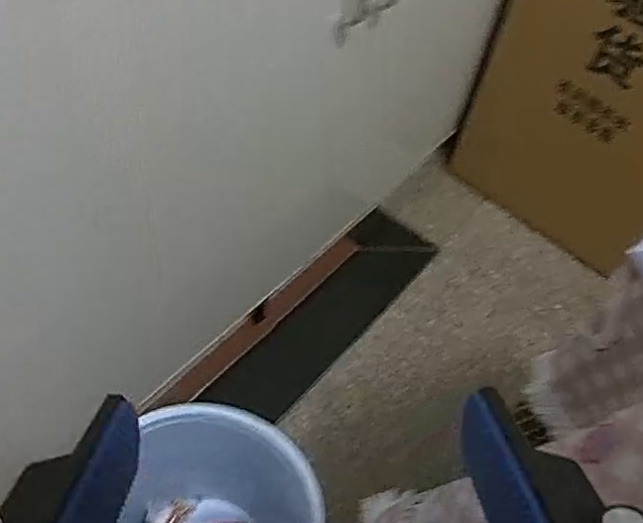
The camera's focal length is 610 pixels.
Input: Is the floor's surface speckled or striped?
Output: Speckled
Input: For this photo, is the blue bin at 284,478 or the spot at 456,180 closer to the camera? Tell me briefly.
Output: Going with the blue bin at 284,478.
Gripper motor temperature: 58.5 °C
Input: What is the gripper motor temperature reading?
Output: The gripper motor temperature reads 58.5 °C.
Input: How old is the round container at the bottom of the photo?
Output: I can't tell its age from the photo.
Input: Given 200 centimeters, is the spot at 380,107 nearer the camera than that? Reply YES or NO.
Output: YES
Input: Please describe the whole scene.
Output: The camera looks down at a floor beside a pale door or panel with a dark strip along its base. A light blue round container sits between the gripper's blue and black fingers, with a few things inside it. A brown board or box with dark markings stands at the upper right, and pale pinkish fabric lies at the lower right.
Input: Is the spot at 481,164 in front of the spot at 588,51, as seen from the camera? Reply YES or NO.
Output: NO
